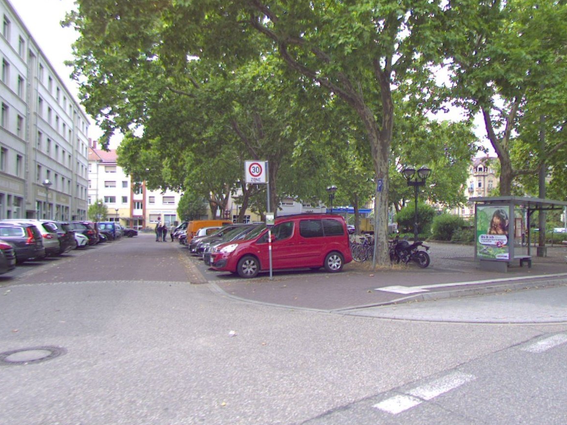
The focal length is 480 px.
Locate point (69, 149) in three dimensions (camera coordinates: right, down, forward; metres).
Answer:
(-26.19, -7.40, 59.77)

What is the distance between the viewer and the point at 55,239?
20.6m

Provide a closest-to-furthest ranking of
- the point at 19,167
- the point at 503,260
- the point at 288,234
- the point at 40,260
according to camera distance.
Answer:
the point at 288,234
the point at 503,260
the point at 40,260
the point at 19,167

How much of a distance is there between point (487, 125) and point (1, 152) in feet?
106

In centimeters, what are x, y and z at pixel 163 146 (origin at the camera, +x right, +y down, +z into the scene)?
(-886, -464, 3585)

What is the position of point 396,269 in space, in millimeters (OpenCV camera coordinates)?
(3570, 1750, 15279)

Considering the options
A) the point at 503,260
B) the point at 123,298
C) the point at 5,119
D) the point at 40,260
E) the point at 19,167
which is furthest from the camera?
the point at 19,167

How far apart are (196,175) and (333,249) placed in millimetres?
34014

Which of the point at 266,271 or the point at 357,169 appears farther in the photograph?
the point at 357,169

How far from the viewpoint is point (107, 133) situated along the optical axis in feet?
100

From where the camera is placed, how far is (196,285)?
11.8 m

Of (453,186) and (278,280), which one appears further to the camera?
(453,186)

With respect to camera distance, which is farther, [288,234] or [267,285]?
[288,234]

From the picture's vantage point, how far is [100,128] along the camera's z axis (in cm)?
3097

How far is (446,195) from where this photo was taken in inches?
2706

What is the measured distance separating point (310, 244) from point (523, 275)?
631 centimetres

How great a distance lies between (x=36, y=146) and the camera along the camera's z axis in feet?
143

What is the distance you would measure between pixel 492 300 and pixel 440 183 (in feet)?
208

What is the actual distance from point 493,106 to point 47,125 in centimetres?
4176

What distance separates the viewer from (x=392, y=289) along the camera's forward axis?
10428 mm

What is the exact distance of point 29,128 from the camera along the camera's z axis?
137ft

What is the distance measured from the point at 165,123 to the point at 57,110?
25380 millimetres

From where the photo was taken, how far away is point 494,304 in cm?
941
